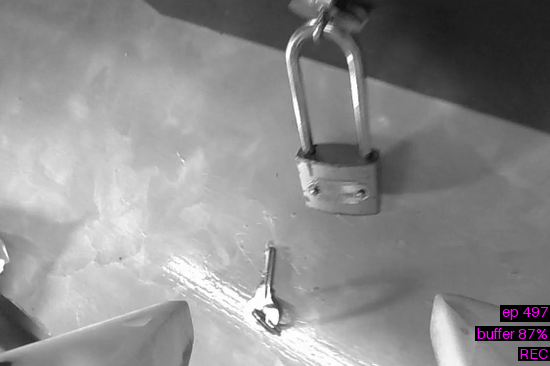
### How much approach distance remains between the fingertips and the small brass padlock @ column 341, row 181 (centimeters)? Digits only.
5.3

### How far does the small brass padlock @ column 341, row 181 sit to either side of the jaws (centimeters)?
1.1 to the right

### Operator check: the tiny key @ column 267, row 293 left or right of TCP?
left

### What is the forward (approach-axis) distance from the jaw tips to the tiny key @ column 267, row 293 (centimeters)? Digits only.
5.5

